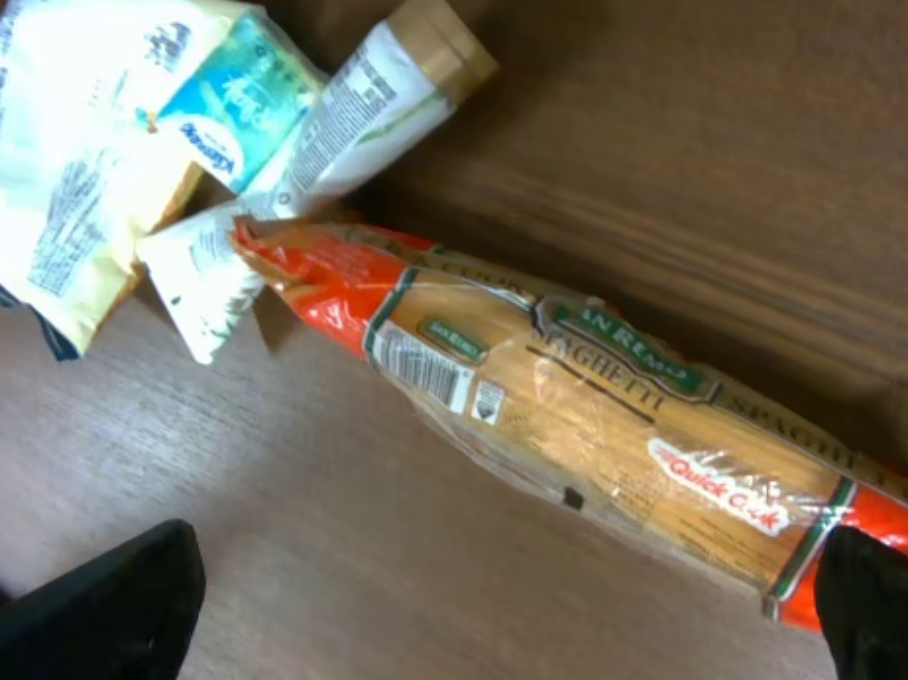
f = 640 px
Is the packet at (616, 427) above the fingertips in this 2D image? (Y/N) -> Y
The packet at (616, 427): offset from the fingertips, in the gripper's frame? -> 3.7 cm right / 5.4 cm down / 11.6 cm forward
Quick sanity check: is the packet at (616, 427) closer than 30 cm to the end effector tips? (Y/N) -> Y
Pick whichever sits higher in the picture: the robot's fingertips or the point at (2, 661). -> the robot's fingertips
